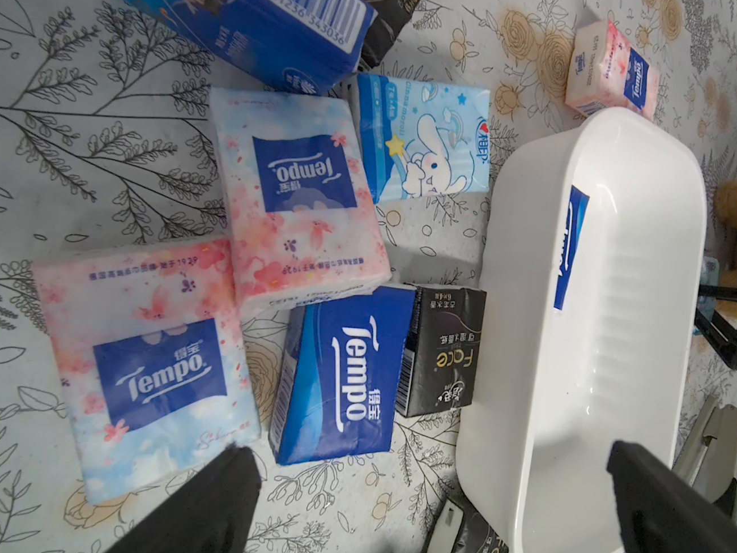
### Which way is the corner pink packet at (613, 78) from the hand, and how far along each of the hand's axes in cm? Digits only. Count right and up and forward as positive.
+12.5, +6.6, +21.0

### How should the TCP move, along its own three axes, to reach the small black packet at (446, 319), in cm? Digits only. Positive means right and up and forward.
+1.1, -3.3, +9.7

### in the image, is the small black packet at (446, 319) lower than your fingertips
no

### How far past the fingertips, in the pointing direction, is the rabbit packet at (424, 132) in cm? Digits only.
11.6

